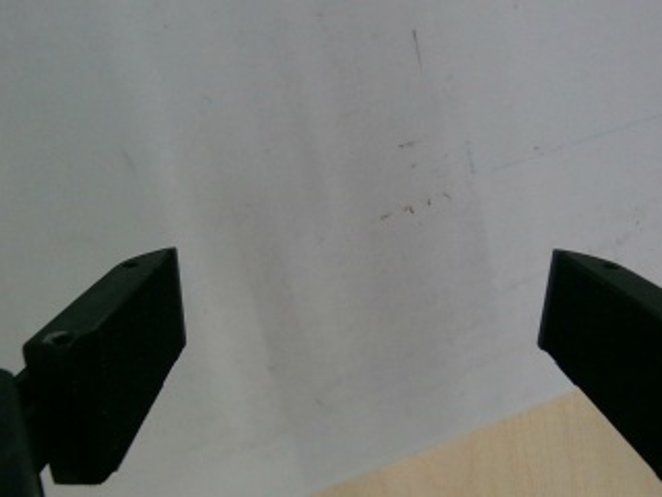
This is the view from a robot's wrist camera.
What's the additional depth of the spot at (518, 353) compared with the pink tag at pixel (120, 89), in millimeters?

Not in frame.

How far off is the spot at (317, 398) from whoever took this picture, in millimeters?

206

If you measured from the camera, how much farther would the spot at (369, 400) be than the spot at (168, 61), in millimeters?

42

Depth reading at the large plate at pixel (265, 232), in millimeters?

Large plate not visible.

